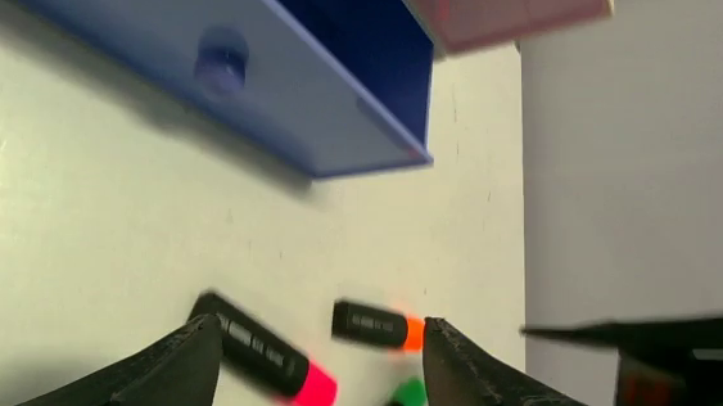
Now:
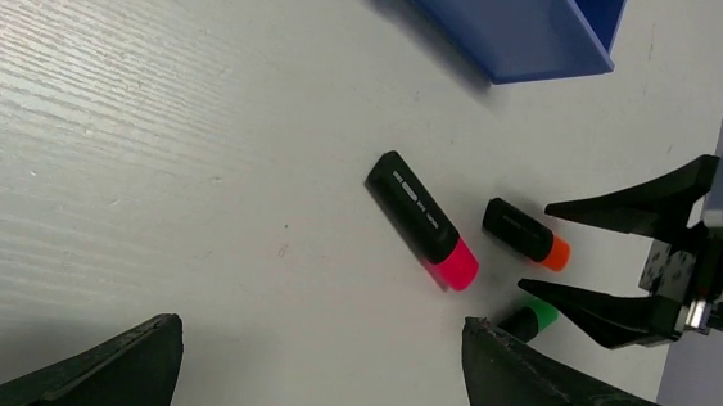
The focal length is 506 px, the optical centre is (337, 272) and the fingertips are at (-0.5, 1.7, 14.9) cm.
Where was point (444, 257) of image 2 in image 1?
[298, 389]
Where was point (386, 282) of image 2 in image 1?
out of view
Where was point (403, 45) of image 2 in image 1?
[201, 162]
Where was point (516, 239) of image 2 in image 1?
[371, 335]
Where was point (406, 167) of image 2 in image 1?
[229, 307]
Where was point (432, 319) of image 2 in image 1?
out of view
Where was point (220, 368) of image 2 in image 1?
out of view
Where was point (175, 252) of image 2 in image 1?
out of view
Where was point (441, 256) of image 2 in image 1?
[293, 389]
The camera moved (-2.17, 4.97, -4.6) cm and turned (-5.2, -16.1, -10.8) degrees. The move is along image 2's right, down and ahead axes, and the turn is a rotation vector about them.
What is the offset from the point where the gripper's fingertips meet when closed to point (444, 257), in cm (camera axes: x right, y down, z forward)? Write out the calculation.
Match in image 1: (298, 389)
Lens distortion: small
Corrected for the turn = (298, 389) rotated by (5.2, 16.1, 10.8) degrees = (423, 347)
Parallax in y = 347 - 257 = 90 px
Pixels from centre = 347 - 272 = 75 px
Depth = (focal length * move down - pixels from centre * move ahead) / parallax = (506 * 4.97 - 75 * (-4.6)) / 90 = (2514.82 - (-345)) / 90 = 2859.82 / 90 = 31.8 cm
Right of the camera = (x - centre x) * depth / focal length = (444 - 337) * 31.8 / 506 = 6.7 cm
Down from the camera = (y - centre y) * depth / focal length = (257 - 272) * 31.8 / 506 = -0.9 cm
From the fingertips = (right, down, depth) - fingertips = (6.7, -0.9, 31.8) - (-0.5, 1.7, 14.9) = (7.2, -2.6, 16.9) cm
Between the fingers? no
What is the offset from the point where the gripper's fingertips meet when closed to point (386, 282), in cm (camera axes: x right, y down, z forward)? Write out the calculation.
Match in image 1: out of view, so can't triangulate
Estimated depth: about 30.3 cm
Right of the camera = (x - centre x) * depth / focal length = (386 - 337) * 30.3 / 506 = 2.9 cm
Down from the camera = (y - centre y) * depth / focal length = (282 - 272) * 30.3 / 506 = 0.6 cm
From the fingertips = (right, down, depth) - fingertips = (2.9, 0.6, 30.3) - (-0.5, 1.7, 14.9) = (3.4, -1.1, 15.4) cm
Between the fingers? no
